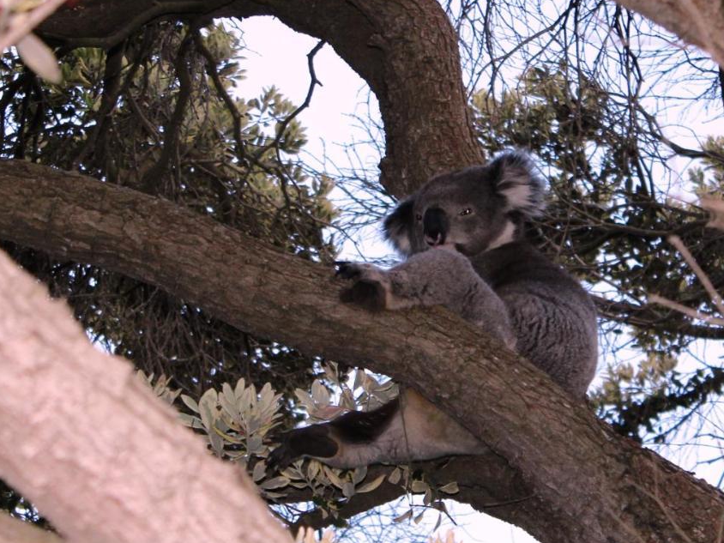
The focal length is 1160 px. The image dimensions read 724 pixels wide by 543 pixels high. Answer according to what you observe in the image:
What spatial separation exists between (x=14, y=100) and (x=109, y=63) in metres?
0.56

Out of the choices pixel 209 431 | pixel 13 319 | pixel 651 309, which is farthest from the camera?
pixel 651 309

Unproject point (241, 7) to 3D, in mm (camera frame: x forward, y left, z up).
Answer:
(5568, 581, 1274)

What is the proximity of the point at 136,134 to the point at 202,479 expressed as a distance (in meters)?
4.39

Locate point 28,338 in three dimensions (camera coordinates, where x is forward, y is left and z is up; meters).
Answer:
(1.43, 0.41, -0.08)

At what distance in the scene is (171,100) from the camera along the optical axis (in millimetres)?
6040

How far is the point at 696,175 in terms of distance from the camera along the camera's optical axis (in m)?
6.25

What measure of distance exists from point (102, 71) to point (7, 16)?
4681 millimetres

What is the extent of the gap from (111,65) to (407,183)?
4.96 feet

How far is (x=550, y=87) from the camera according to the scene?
5.42m

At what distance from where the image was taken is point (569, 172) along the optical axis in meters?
5.50

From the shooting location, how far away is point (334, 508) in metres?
4.13

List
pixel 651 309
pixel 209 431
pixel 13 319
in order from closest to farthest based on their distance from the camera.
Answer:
pixel 13 319 → pixel 209 431 → pixel 651 309

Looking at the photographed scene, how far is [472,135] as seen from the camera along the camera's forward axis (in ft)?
16.5

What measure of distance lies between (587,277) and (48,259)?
2.61 meters

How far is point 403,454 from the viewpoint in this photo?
14.1 feet

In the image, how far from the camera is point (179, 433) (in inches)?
60.1

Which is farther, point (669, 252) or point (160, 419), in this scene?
point (669, 252)

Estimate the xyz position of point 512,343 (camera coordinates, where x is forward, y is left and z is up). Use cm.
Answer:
(465, -61, -29)

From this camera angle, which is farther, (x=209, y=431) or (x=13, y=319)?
(x=209, y=431)

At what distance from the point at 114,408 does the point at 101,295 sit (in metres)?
3.66

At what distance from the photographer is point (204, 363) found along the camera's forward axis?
5.23m

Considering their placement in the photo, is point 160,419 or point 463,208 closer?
point 160,419
